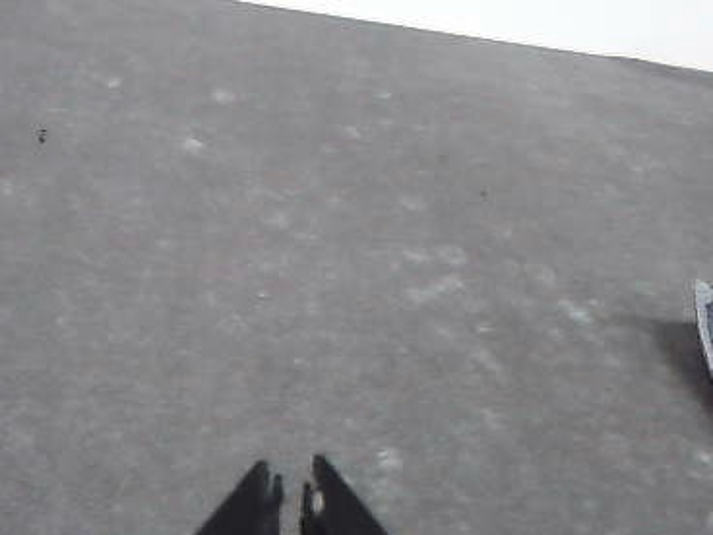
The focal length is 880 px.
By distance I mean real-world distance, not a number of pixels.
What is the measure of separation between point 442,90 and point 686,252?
0.216 m

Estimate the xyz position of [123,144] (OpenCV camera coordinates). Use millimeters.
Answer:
(-122, -65, 454)

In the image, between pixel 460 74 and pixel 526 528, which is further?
pixel 460 74

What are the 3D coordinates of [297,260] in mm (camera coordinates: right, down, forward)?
(-27, -3, 396)

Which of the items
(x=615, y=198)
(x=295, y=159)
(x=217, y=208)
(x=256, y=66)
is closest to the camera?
(x=217, y=208)

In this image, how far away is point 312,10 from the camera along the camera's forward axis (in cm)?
71.9

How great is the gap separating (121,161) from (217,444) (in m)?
0.201

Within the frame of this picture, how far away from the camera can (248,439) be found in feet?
0.963

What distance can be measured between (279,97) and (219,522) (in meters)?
0.471

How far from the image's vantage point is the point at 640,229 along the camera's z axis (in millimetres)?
500

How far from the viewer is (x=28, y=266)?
345 millimetres

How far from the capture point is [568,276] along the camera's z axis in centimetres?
43.9

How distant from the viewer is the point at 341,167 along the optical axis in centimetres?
48.8

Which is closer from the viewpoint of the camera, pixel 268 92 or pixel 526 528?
pixel 526 528

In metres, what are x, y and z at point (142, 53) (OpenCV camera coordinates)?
(-0.139, -0.139, 0.566)

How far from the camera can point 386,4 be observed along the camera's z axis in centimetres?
72.7

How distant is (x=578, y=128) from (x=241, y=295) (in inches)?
13.35

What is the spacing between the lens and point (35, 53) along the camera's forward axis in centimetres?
52.8

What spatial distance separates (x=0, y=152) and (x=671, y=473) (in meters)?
0.327

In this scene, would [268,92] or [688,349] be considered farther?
[268,92]

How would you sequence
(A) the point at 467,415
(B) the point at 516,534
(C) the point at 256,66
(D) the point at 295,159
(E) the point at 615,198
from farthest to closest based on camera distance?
(C) the point at 256,66
(E) the point at 615,198
(D) the point at 295,159
(A) the point at 467,415
(B) the point at 516,534

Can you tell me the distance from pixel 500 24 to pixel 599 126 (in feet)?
0.553

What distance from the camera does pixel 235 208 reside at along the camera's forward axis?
424 mm
